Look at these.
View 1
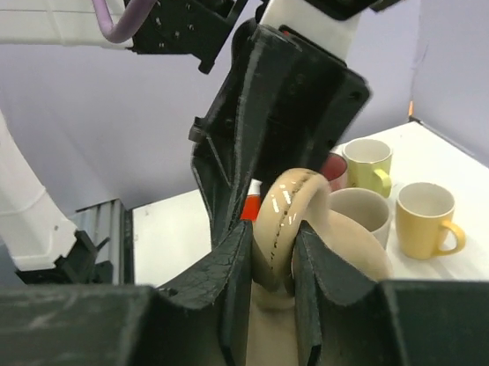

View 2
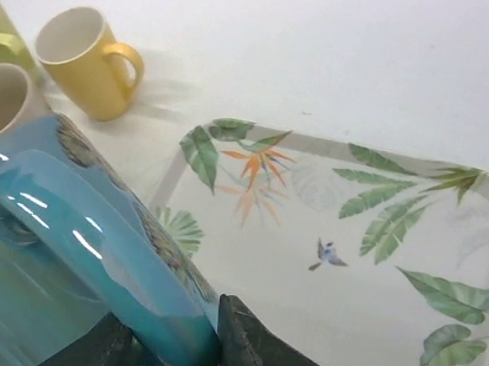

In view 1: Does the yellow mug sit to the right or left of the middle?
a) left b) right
b
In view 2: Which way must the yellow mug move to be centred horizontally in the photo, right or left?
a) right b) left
a
